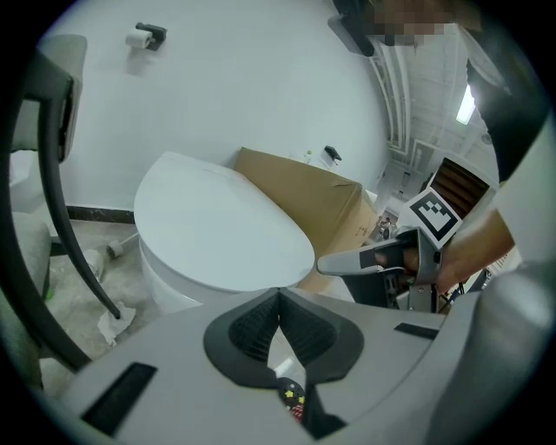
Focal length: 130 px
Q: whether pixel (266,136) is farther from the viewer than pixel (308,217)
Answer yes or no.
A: Yes.
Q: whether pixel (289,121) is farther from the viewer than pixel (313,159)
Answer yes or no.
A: No.
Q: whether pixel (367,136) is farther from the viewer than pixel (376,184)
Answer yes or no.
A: No.
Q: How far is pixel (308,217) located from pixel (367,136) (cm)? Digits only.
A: 224.7
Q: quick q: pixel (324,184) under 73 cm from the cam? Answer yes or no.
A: Yes.
